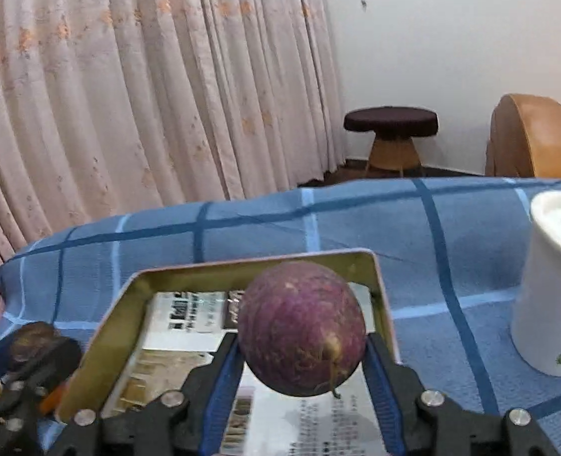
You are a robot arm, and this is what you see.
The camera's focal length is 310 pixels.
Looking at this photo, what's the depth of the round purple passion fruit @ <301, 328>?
8.7 cm.
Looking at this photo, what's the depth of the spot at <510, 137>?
96.8 cm.
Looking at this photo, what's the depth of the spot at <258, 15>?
148.7 cm.
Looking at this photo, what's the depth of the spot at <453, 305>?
20.0 cm.
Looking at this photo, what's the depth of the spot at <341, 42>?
205.3 cm.
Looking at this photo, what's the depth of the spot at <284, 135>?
188.9 cm.
